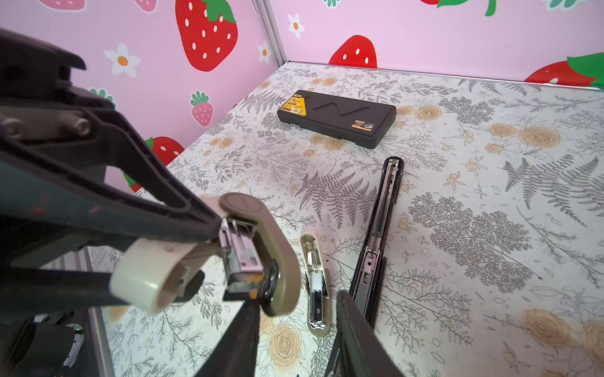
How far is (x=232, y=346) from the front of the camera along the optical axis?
6.4 centimetres

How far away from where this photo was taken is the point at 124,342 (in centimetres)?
30.5

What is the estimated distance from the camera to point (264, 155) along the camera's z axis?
17.99 inches

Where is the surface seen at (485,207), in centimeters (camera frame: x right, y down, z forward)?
(23.4, 2.9, 26.5)

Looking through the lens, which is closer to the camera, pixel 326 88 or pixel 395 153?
pixel 395 153

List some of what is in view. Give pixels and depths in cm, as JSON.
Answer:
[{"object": "spare stapler", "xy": [315, 294], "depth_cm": 25.1}, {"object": "black stapler", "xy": [379, 228], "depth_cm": 26.3}, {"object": "worktop", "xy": [489, 163], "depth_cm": 29.6}]

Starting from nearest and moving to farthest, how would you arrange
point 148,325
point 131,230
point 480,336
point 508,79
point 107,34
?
point 131,230
point 480,336
point 148,325
point 508,79
point 107,34

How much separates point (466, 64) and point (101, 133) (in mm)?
575

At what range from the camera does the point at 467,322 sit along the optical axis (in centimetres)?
20.8

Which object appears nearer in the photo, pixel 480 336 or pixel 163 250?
pixel 163 250

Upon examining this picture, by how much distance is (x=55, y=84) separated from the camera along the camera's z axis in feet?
0.29

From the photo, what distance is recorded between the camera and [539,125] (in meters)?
0.31

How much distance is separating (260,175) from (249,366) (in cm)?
35.9

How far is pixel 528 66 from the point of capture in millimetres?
369

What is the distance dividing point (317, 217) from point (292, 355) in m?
0.17

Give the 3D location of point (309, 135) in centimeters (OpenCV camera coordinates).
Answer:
(2.3, -9.5, 45.2)

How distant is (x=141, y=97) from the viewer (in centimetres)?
52.1

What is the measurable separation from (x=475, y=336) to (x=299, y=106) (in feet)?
1.45
